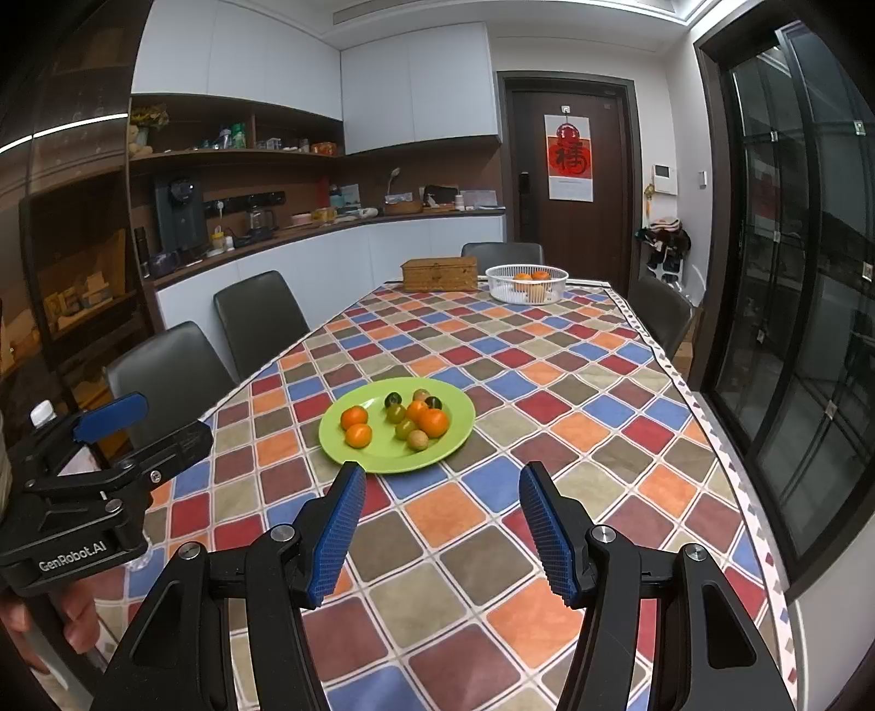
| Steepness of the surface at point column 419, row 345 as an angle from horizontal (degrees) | 0 |
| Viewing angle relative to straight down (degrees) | 65 |
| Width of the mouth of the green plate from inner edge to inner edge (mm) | 194 |
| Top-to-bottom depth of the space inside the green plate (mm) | 15 |
